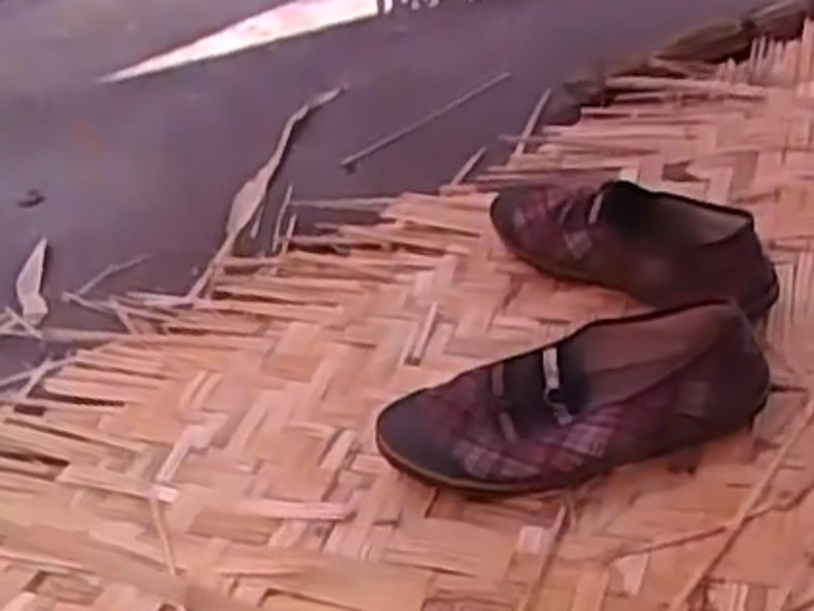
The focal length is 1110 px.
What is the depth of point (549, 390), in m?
0.682
